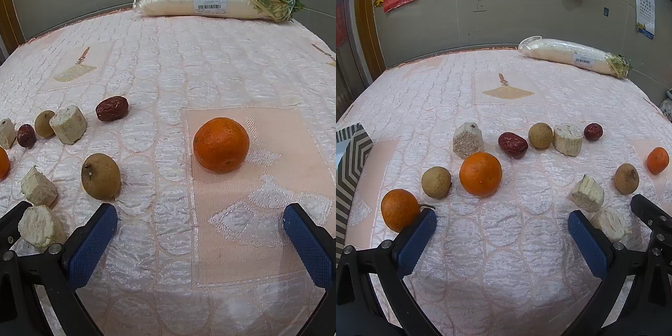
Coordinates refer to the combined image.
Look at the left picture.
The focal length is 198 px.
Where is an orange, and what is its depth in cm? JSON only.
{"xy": [221, 144], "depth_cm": 10.9}
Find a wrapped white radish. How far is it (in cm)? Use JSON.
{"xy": [214, 3], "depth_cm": 28.4}
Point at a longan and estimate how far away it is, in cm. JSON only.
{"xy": [101, 175], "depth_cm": 10.5}
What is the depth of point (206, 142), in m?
0.111
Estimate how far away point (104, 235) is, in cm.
8.9
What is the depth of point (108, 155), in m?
0.138
